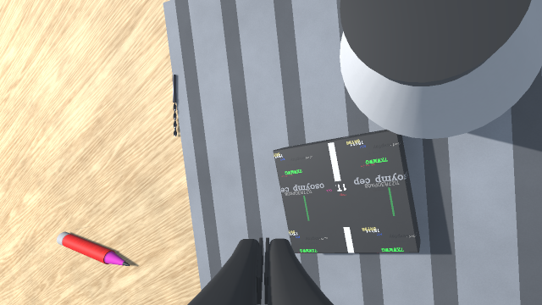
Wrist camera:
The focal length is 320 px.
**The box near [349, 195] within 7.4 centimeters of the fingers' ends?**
Nope

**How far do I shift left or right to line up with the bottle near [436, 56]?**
Right: 3 centimeters

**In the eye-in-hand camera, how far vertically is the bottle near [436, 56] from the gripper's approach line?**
Up: 6 centimeters

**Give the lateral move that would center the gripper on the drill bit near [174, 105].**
Left: 9 centimeters

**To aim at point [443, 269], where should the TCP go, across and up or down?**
Right: 12 centimeters, down: 9 centimeters

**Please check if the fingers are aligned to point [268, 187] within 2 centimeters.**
Nope

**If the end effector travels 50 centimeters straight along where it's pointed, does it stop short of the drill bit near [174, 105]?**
Nope

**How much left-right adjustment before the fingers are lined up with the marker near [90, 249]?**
Left: 22 centimeters

